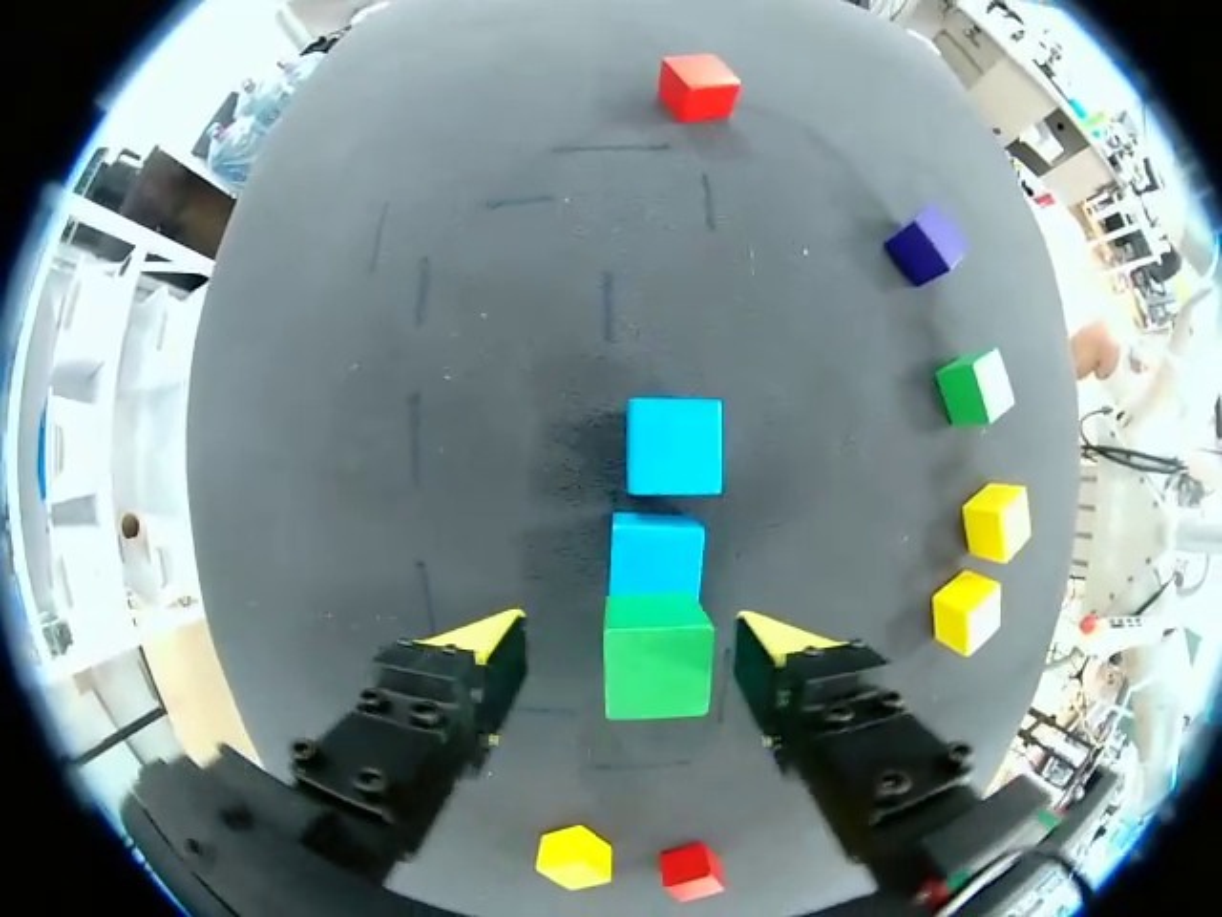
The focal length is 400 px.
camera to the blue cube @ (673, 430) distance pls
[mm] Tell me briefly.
Somewhere near 127 millimeters.

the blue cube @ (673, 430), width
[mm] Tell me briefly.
It's about 30 millimeters across.

